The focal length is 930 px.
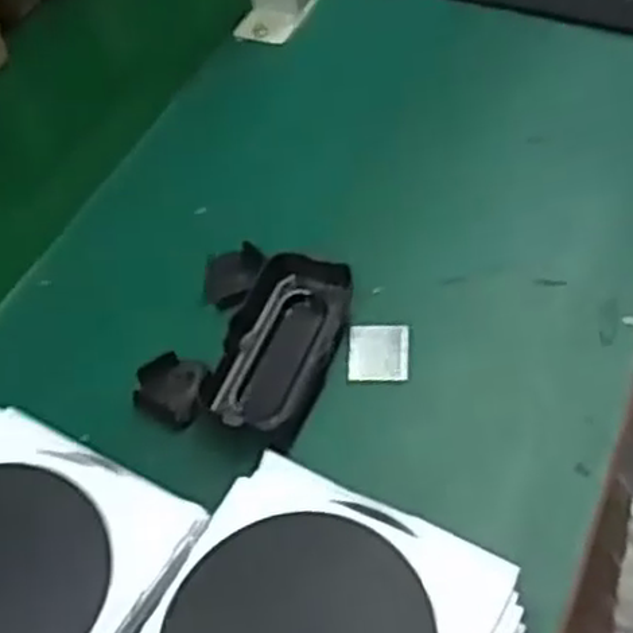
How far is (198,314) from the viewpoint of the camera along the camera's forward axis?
21.05 inches

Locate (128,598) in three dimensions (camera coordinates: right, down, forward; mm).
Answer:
(-68, 102, 346)

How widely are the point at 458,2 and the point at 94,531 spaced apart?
494mm

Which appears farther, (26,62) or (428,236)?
(26,62)

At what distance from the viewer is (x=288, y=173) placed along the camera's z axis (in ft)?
1.967

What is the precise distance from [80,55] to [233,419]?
0.451 meters

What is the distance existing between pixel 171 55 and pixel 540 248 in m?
0.448

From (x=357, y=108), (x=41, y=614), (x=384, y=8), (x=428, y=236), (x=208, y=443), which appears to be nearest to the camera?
(x=41, y=614)

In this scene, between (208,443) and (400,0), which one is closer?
(208,443)

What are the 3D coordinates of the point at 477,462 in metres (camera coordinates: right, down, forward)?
(0.084, 0.076, 0.481)

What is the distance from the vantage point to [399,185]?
586 millimetres

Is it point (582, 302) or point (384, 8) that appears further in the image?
point (384, 8)

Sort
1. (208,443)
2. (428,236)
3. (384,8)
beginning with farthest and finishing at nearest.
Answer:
(384,8), (428,236), (208,443)

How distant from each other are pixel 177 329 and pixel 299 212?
112 millimetres

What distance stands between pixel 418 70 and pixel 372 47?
44mm

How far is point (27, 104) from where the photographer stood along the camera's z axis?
72.9cm

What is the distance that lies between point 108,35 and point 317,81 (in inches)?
9.59

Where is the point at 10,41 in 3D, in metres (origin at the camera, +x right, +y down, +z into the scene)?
(-0.241, -0.218, 0.746)

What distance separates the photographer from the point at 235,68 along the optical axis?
0.667m

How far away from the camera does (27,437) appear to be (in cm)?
38.7

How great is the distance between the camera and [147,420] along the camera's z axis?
485 millimetres

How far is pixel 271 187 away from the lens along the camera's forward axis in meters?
0.594

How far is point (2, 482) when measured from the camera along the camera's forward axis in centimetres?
37.4
